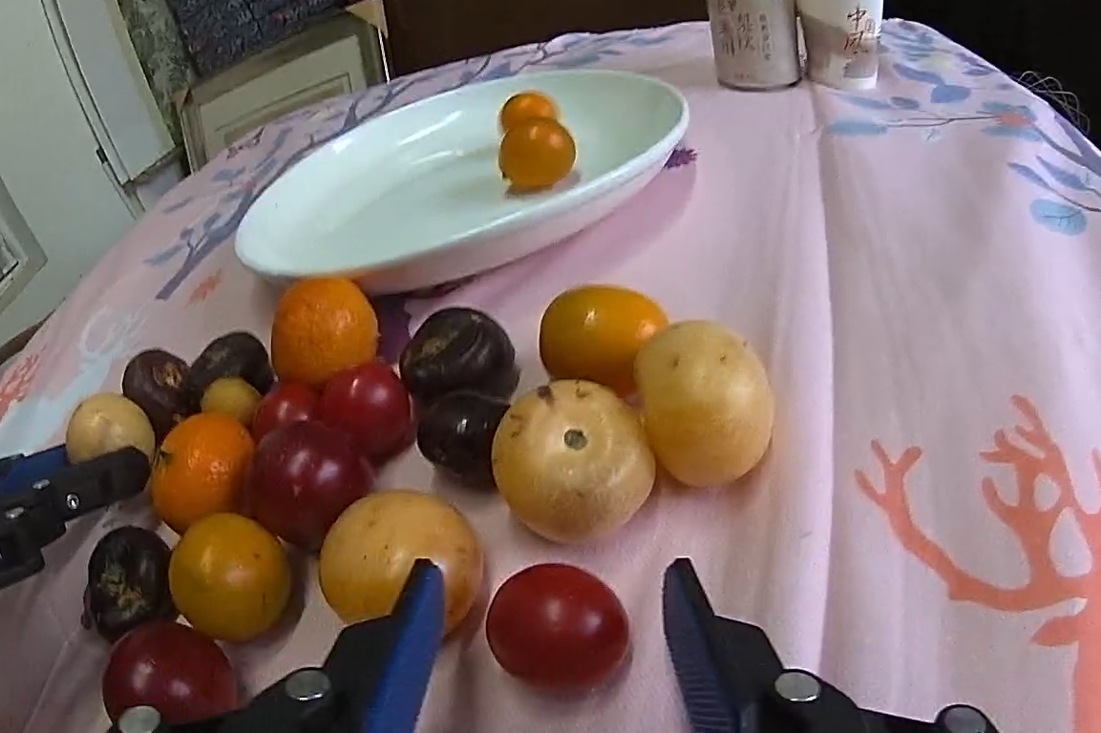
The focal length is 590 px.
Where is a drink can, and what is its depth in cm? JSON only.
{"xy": [751, 29], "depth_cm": 32.1}
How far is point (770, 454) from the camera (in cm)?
15.5
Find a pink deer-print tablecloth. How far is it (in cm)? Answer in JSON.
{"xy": [982, 310], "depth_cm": 16.5}
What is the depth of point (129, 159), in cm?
109.9
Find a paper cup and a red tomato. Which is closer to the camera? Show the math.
Paper cup: at (843, 29), depth ~ 29.6 cm
Red tomato: at (557, 625), depth ~ 11.7 cm
Depths: 11.7 < 29.6
Answer: red tomato
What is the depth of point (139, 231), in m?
0.472
